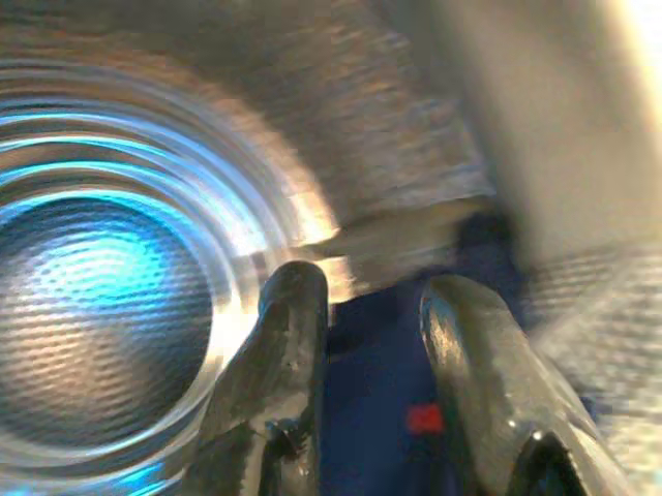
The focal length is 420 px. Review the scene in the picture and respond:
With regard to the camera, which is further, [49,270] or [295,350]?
[49,270]

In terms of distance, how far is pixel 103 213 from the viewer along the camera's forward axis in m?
0.501

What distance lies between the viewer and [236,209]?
55.0 centimetres

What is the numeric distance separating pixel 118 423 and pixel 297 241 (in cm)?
30.0

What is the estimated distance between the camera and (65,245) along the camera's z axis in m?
0.486

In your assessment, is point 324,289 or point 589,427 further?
point 324,289

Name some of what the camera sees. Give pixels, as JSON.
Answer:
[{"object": "red tag", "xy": [421, 420]}]

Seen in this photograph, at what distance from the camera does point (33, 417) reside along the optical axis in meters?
0.461

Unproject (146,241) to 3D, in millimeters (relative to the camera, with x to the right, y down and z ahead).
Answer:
(-229, -8, 517)

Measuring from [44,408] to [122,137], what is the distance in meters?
0.328

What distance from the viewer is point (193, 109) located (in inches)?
20.51

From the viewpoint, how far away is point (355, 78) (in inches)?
16.59

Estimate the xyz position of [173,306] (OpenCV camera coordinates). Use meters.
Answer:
(-0.201, 0.073, 0.529)

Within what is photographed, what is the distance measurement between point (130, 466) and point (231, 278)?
24.3cm

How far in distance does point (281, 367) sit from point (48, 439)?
0.543m

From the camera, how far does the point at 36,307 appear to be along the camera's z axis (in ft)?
1.559

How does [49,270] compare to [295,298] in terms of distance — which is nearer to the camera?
[295,298]

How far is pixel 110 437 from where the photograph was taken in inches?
19.14
